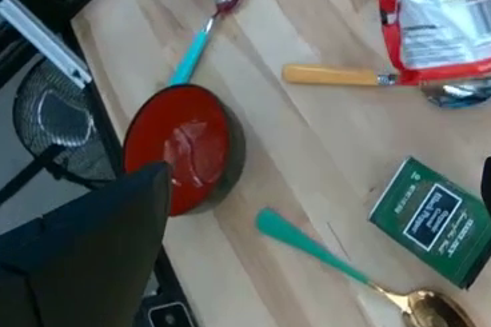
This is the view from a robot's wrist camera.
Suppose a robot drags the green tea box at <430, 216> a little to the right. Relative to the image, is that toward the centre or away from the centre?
away from the centre

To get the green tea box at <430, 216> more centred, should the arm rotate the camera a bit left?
no

